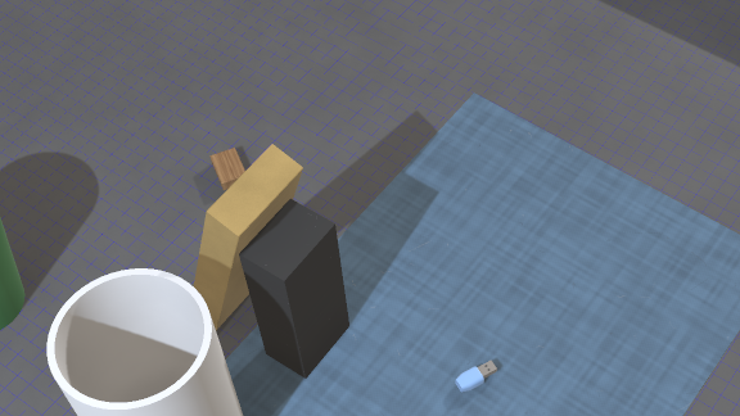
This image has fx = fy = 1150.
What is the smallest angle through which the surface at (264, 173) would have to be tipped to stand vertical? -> Approx. 72°.
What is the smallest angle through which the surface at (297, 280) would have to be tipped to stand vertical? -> Approx. 0°.
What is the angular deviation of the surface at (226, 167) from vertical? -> Approx. 90°.
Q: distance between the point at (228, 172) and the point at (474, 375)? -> Approx. 26 centimeters.
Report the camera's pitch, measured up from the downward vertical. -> Approx. 36°.
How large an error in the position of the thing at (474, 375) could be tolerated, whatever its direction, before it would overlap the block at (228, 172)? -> Approx. 24 centimeters.
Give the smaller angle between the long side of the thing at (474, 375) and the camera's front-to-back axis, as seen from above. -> Approx. 66°.
